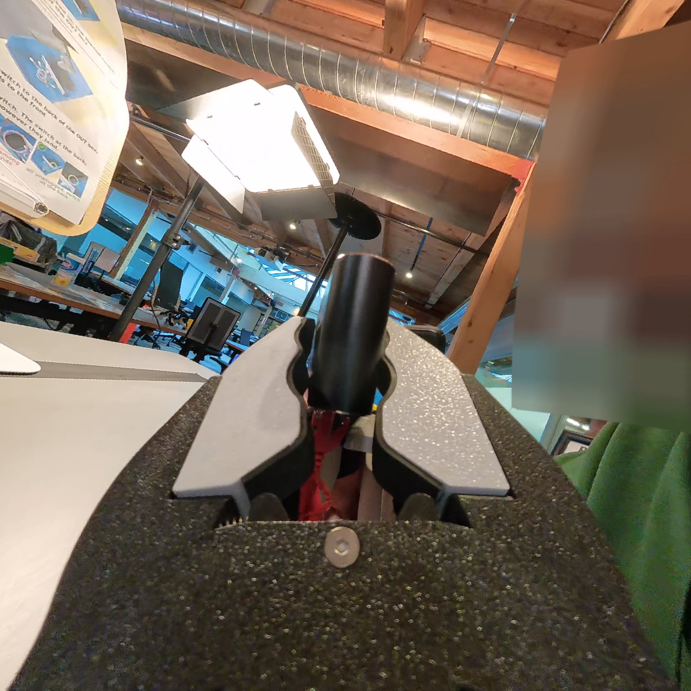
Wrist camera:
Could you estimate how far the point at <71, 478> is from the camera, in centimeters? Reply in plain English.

The range from the camera to the point at <71, 478> is 19.4 centimeters.

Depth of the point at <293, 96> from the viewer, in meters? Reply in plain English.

The distance from the camera to the point at <293, 96> is 0.510 meters.

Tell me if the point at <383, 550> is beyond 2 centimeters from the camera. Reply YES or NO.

YES

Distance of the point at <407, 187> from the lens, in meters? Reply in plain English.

In this image, the depth of the point at <407, 187> is roughly 2.304 meters.

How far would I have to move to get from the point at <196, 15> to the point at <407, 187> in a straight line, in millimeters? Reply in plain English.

The point at <407, 187> lies at a distance from the point at <196, 15> of about 1753 millimeters.

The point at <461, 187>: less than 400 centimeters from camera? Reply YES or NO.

YES

